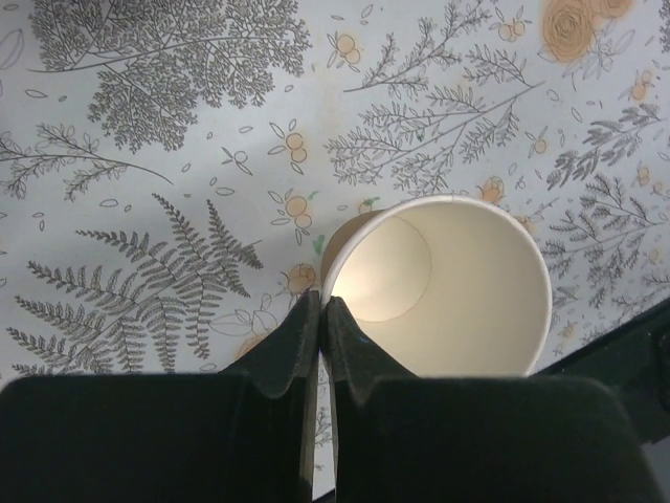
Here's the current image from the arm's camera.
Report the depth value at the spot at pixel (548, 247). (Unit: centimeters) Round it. 30
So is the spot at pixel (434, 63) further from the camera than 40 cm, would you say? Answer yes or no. no
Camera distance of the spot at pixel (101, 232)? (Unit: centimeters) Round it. 22
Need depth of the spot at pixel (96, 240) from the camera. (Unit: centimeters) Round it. 22
